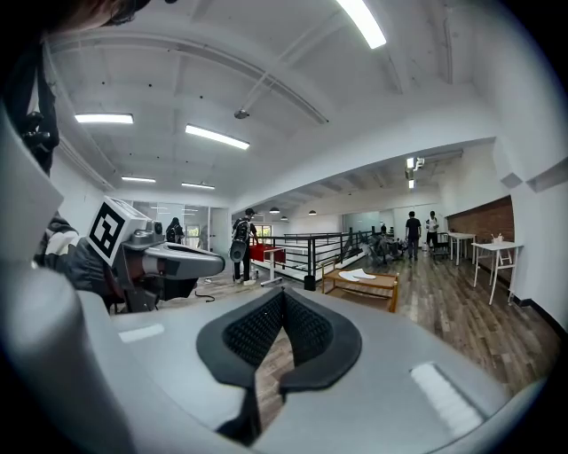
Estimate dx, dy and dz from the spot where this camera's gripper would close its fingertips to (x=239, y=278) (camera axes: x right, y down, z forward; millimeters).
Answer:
(-1026, 1235, 2694)

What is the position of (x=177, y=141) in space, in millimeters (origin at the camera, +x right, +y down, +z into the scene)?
(-3081, -2301, 2862)

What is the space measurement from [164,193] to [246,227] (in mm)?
4554

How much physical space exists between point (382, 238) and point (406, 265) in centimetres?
126.0

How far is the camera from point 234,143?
7.379 feet

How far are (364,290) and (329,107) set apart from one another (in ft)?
11.63

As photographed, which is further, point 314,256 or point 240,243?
point 314,256

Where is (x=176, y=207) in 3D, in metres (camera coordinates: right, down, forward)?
(-4.458, -0.607, 4.593)

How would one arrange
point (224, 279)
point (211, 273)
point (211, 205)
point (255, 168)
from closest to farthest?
1. point (211, 273)
2. point (224, 279)
3. point (255, 168)
4. point (211, 205)

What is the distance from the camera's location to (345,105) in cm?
200.4

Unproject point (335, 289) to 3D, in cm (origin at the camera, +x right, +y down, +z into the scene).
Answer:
(56.0, 76.0, 135.9)

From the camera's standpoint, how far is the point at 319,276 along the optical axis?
2.88 m

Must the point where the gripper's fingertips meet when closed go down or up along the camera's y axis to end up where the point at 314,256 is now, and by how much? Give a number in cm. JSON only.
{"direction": "down", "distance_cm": 72.1}

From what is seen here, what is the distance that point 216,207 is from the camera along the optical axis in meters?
5.69

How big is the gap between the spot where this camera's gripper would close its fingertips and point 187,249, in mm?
166

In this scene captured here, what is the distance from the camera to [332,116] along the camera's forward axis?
2301mm

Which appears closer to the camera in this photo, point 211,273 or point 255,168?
point 211,273

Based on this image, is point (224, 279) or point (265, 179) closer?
point (224, 279)

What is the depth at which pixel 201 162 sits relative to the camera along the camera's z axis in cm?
425.9

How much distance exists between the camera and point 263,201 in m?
4.33

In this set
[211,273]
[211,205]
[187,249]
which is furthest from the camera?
[211,205]

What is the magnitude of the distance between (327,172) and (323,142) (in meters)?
0.70

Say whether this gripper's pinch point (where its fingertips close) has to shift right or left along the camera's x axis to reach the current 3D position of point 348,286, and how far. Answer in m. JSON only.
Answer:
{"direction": "right", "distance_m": 1.245}

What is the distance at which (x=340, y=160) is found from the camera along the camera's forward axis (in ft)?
7.31

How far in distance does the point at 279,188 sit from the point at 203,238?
4134mm

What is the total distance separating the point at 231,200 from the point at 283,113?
4685mm

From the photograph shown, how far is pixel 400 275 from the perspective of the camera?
94.72 inches
